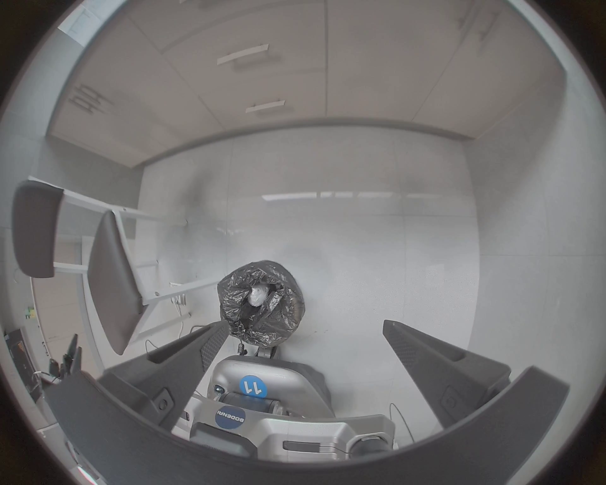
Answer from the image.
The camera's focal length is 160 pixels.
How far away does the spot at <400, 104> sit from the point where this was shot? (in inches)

17.5 inches

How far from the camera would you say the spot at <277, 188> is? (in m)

0.707 meters

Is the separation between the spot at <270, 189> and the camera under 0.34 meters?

nope

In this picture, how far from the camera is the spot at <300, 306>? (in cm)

42.6 centimeters

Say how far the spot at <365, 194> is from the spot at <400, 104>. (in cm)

39.9 centimeters

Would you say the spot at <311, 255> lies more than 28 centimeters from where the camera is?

yep

